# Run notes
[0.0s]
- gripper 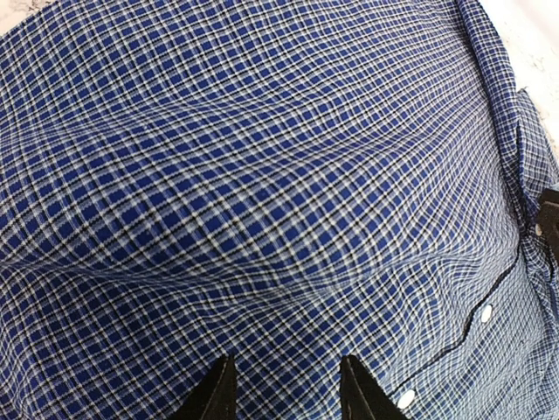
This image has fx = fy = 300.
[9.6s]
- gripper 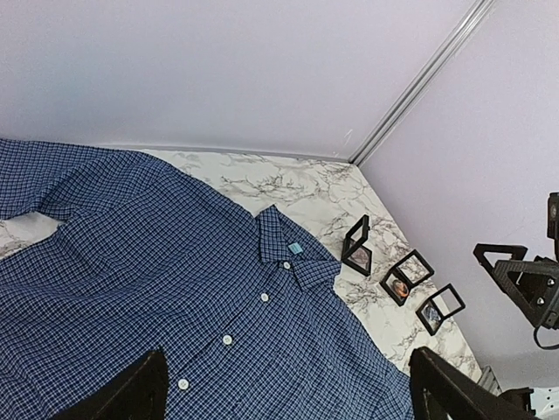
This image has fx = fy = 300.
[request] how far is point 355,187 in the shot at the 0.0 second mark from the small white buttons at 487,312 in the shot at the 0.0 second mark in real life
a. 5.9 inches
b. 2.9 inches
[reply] a. 5.9 inches
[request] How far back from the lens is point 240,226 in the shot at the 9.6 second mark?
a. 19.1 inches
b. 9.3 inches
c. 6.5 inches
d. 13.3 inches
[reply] a. 19.1 inches
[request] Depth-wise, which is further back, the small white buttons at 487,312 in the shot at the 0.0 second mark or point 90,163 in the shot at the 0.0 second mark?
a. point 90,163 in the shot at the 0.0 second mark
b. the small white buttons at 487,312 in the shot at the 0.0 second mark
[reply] b. the small white buttons at 487,312 in the shot at the 0.0 second mark
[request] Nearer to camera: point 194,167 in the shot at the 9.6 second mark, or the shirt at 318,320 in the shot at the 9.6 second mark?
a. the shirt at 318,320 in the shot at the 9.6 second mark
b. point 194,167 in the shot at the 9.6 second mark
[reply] a. the shirt at 318,320 in the shot at the 9.6 second mark
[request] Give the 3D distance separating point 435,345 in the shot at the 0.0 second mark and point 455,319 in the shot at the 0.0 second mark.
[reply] 0.8 inches
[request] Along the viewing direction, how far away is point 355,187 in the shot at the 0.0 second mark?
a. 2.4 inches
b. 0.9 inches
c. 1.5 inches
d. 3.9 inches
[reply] d. 3.9 inches
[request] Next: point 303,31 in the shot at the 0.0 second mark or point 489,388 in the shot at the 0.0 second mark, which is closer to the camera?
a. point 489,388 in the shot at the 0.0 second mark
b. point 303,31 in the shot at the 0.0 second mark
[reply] b. point 303,31 in the shot at the 0.0 second mark
